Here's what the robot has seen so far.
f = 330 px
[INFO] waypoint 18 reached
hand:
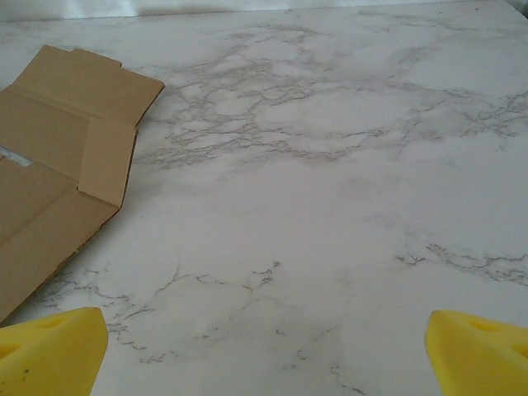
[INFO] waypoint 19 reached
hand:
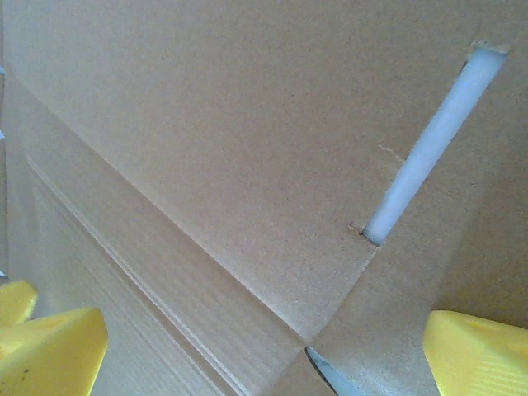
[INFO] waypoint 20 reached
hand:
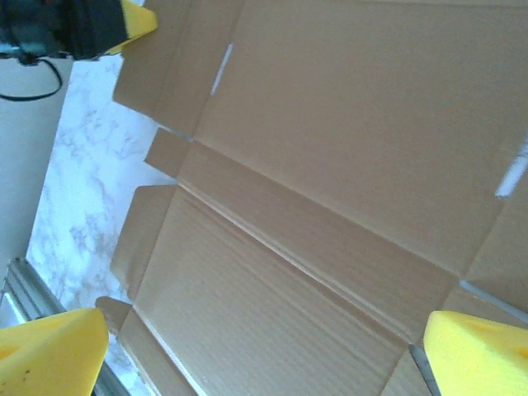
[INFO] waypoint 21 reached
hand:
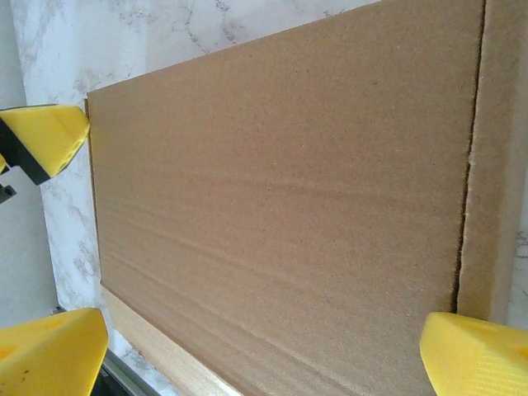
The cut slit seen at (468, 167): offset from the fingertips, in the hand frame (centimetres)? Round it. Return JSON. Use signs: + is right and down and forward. {"right_cm": 5, "down_cm": -4, "forward_cm": 1}
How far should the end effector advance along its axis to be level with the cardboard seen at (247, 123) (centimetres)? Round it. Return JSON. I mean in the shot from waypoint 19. {"estimate_cm": 5}
